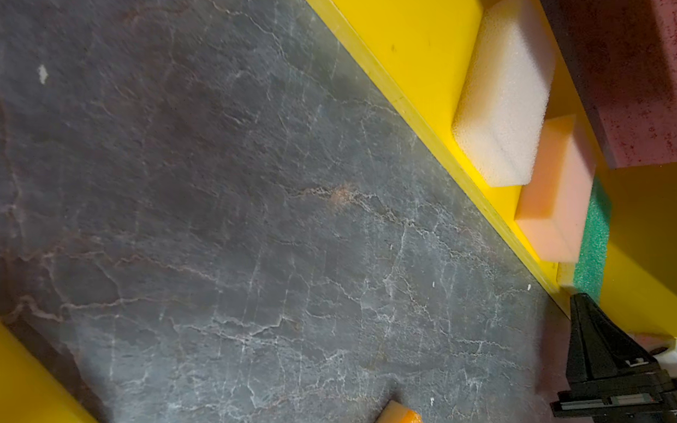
1. How far is the spot at [346, 134] from where the picture was taken?
roughly 21.8 centimetres
2. Determine the distance from the spot at [217, 277] to the spot at [446, 277].
roughly 18.7 centimetres
3. Can you tell if the spot at [459, 322] is more than 70 centimetres away from the camera? Write 1 for yes and 0 for no.
0
4. Give me the depth of the spot at [378, 127].
roughly 23.8 centimetres
5. By how much does the camera's distance to the spot at [290, 176] exceed its distance to the spot at [217, 277]?
roughly 3.1 centimetres
6. Tell me the distance between the camera and the spot at [77, 207].
roughly 12.1 centimetres
7. I'd like the distance from the camera to the spot at [446, 277].
roughly 28.7 centimetres
